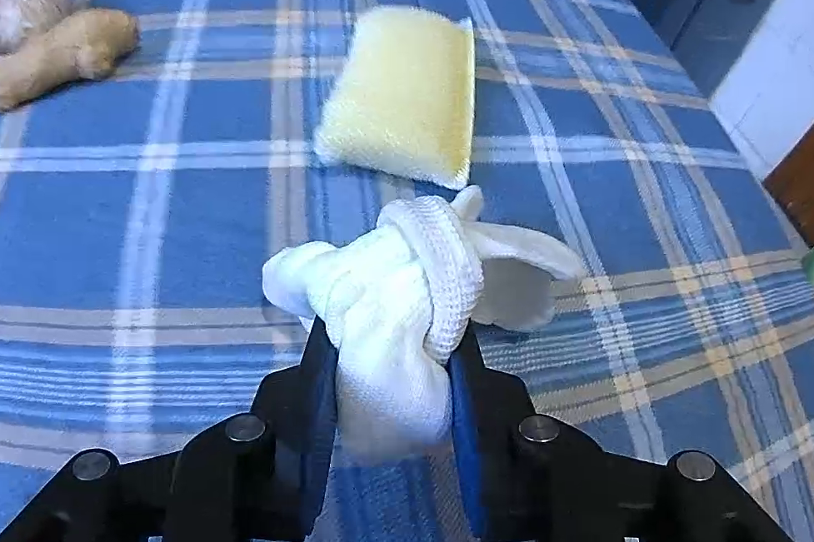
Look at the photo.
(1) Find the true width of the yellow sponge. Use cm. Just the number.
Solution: 5.3
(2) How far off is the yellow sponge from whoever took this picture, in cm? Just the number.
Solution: 17.9
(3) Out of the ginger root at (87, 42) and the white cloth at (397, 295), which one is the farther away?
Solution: ginger root
